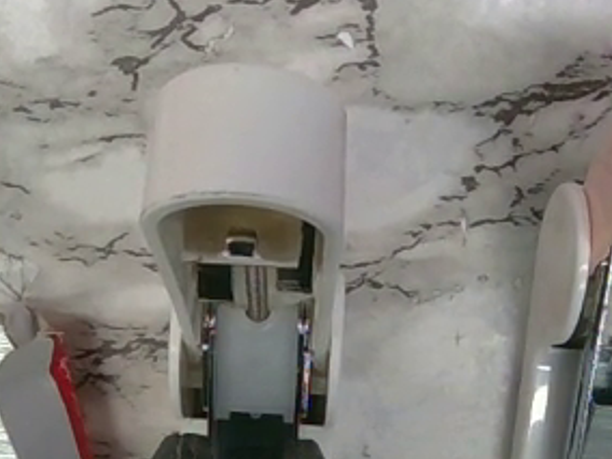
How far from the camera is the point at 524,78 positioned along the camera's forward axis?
0.16 metres

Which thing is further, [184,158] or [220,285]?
[220,285]

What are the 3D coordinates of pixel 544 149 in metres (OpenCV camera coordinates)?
(0.040, -0.013, 0.163)

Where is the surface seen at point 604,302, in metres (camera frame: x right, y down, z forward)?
(0.046, 0.012, 0.146)

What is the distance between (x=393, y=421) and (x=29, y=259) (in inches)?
2.86

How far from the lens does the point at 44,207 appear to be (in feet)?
0.54

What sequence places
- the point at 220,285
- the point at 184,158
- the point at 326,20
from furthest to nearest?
the point at 326,20
the point at 220,285
the point at 184,158

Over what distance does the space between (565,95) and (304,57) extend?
4.4 cm

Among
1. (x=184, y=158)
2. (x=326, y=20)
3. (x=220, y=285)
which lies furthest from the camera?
(x=326, y=20)

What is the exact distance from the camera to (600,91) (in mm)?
161

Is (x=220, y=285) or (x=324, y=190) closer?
(x=324, y=190)

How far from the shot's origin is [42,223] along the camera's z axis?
0.546 feet

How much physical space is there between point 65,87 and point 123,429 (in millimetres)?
63

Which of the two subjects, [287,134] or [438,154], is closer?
[287,134]

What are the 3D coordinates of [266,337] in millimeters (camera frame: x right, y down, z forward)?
(-6, 17, 146)

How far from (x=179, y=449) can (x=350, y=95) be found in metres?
0.07

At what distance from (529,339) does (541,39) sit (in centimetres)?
5.1

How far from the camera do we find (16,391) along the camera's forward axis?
0.15 meters

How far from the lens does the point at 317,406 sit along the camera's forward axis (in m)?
0.15

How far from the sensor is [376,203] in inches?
6.49

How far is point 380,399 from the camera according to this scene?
170 millimetres

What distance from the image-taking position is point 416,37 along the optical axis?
16.1 cm

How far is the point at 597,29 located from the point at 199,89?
8.7 centimetres
